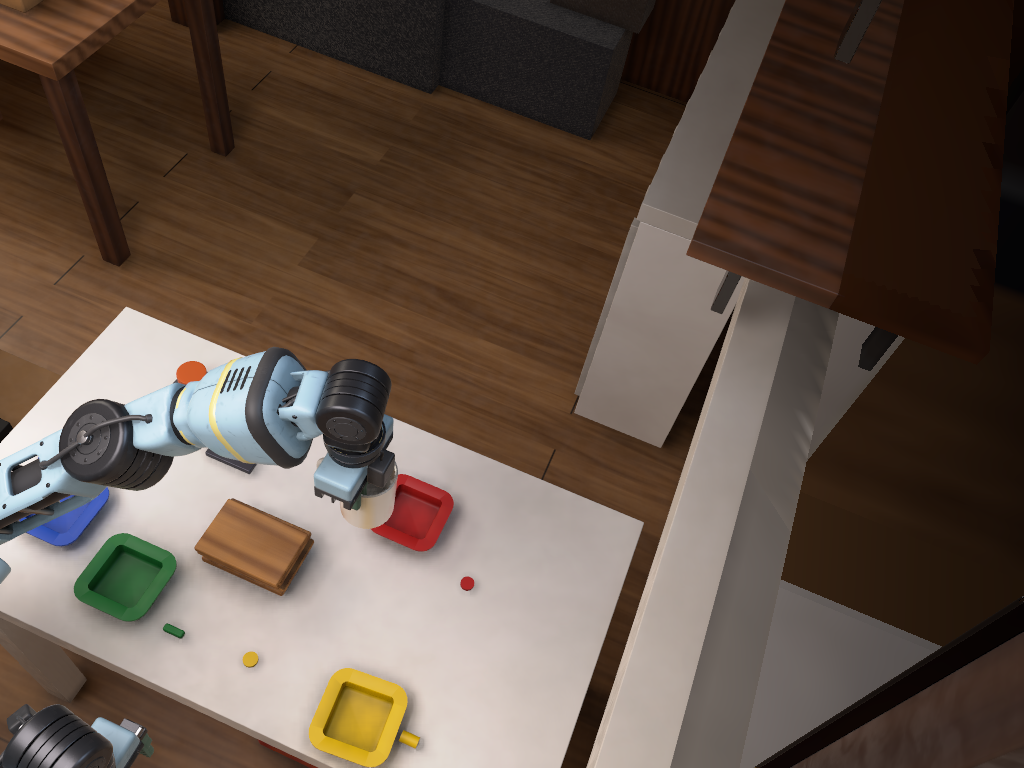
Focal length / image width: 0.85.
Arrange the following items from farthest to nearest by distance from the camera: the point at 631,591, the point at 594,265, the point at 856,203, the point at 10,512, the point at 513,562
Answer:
the point at 594,265
the point at 631,591
the point at 513,562
the point at 856,203
the point at 10,512

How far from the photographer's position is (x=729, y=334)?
1.459m

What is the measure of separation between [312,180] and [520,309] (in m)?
0.897

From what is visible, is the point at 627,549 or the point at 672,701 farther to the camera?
the point at 627,549

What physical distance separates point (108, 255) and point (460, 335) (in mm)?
1118

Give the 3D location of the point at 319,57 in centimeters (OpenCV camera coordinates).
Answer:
(-76.8, -130.3, 350.5)

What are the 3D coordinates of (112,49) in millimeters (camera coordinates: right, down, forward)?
(-1529, -1280, 3361)

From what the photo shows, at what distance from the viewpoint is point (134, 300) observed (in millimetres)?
2687

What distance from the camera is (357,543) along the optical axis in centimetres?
152.1

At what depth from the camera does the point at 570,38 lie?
3.137m

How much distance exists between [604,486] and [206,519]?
1292mm

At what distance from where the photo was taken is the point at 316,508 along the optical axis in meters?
1.549

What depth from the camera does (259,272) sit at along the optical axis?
2818 mm

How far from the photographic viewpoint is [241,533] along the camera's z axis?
1427 mm

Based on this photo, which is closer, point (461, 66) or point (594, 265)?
point (594, 265)

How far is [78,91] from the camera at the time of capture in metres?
2.287

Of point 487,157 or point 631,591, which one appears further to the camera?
point 487,157

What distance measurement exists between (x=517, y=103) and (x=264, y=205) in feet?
3.555

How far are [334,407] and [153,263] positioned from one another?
2152mm

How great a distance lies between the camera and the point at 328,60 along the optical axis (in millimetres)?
3502

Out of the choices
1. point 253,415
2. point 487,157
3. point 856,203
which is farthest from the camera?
point 487,157

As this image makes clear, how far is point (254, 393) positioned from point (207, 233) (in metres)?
2.166

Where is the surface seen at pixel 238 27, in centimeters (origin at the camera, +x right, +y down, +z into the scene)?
(-110.5, -144.0, 354.7)
